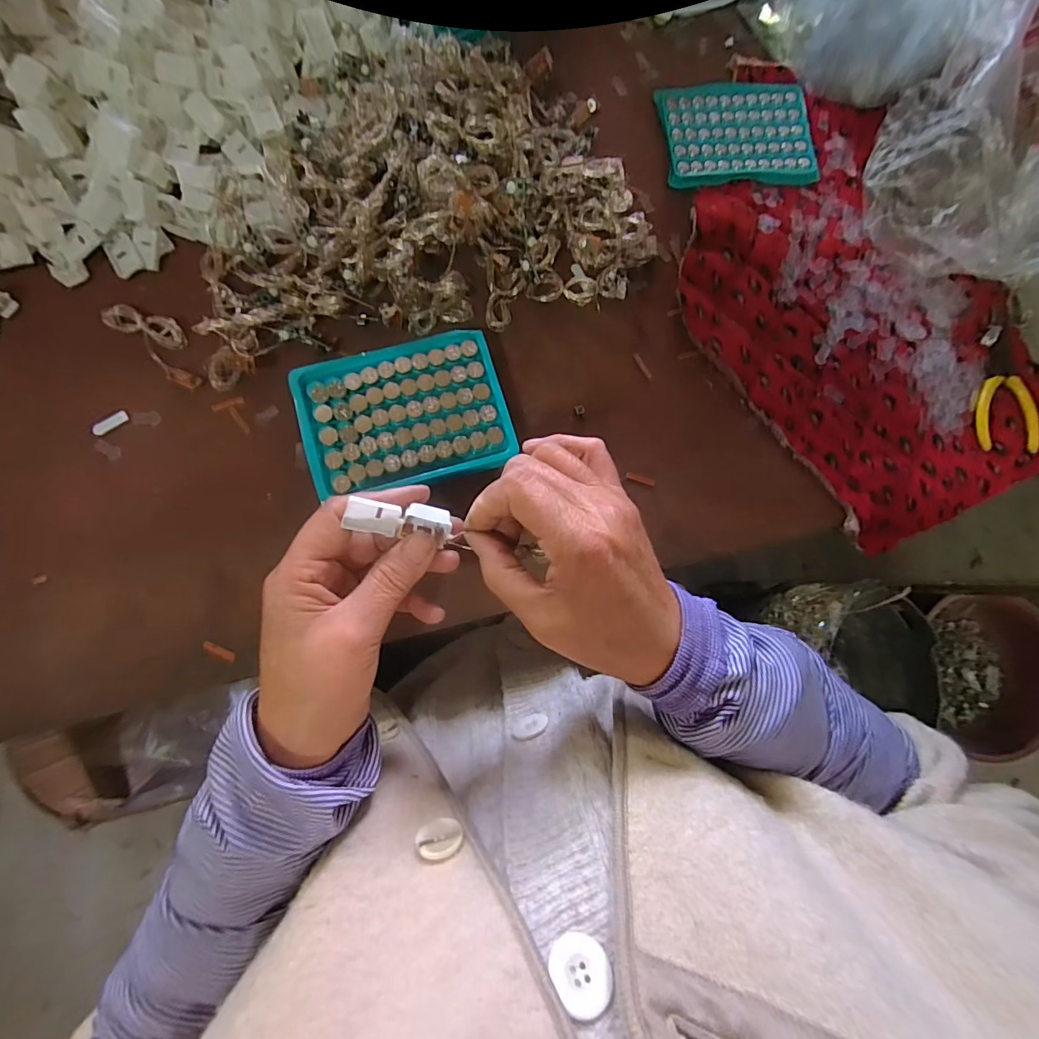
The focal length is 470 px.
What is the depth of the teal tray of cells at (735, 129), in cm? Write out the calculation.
Edges: (663, 135), (810, 130)
Real size ~ 12.3 cm
Apparent size = sqrt((810 - 663)**2 + (135 - 130)**2) = 147 px
Distance from the camera = focal length * real size / apparent size = 470 * 12.3 / 147 = 39.3 cm
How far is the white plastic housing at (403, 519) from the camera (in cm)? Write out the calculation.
Edges: (343, 513), (453, 527)
Real size ~ 5.9 cm
Apparent size = sqrt((453 - 343)**2 + (527 - 513)**2) = 111 px
Distance from the camera = focal length * real size / apparent size = 470 * 5.9 / 111 = 25.0 cm
